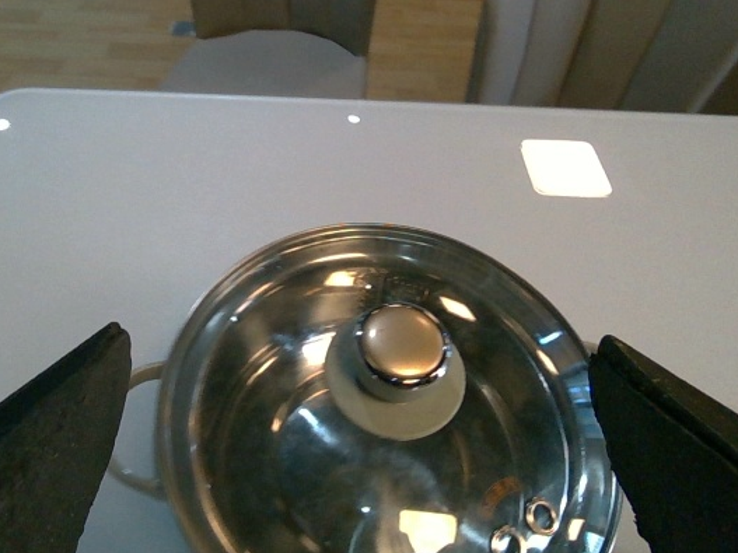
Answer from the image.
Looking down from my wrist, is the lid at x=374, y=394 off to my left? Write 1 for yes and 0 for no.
0

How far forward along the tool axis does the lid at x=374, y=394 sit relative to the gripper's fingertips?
Approx. 11 centimeters

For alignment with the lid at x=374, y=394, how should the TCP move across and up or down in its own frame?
Right 2 centimeters and down 13 centimeters

